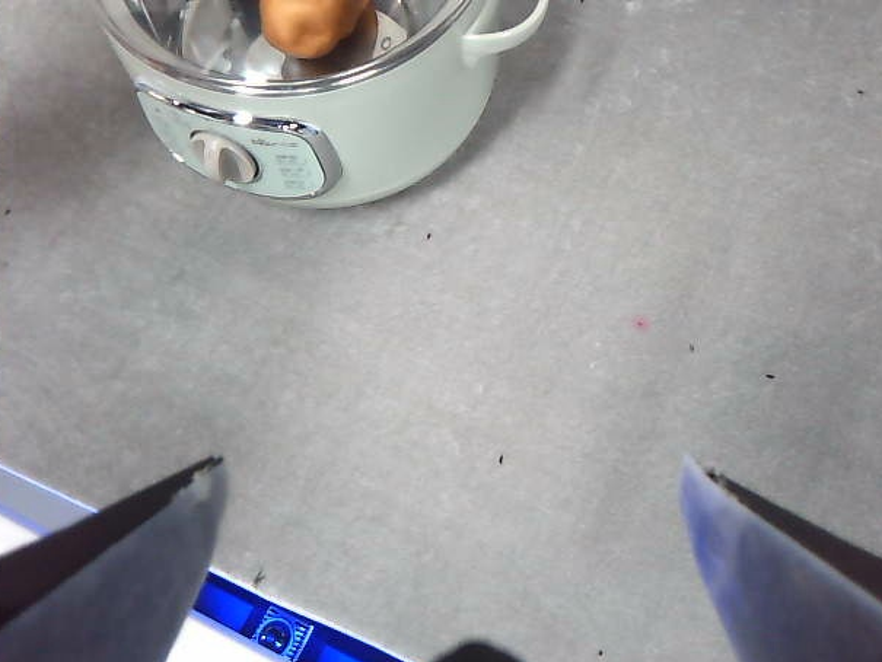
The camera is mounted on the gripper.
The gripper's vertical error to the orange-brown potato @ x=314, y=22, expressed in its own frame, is 11.1 centimeters up.
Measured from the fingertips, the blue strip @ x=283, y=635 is 31.3 centimeters away.
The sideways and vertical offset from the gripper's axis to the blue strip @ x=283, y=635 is 10.8 centimeters left and 22.7 centimeters down.
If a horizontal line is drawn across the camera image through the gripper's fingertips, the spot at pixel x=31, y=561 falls below it.
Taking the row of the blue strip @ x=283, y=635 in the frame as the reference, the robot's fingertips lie above it.
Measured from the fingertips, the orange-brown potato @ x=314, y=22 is 35.2 centimeters away.
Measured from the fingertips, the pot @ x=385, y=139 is 30.6 centimeters away.
